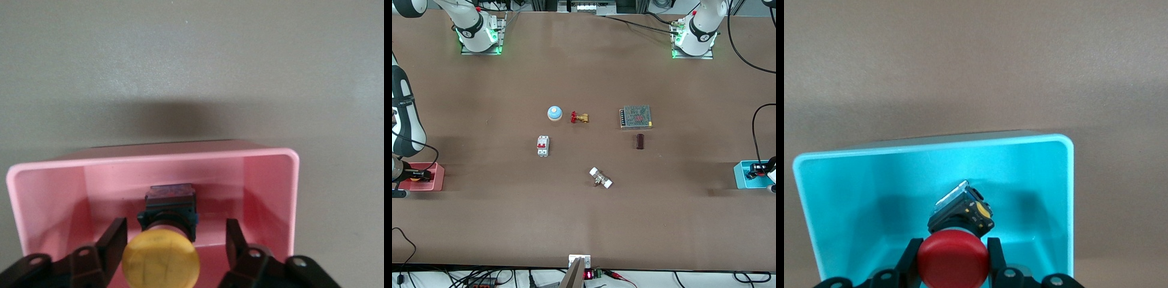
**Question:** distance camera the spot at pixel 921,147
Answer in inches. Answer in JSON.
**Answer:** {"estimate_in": 5.2}

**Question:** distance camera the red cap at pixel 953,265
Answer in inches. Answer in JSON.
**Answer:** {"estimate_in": 5.1}

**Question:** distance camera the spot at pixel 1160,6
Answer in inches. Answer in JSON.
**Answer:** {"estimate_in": 7.0}

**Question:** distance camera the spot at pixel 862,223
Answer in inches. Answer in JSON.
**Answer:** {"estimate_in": 7.3}

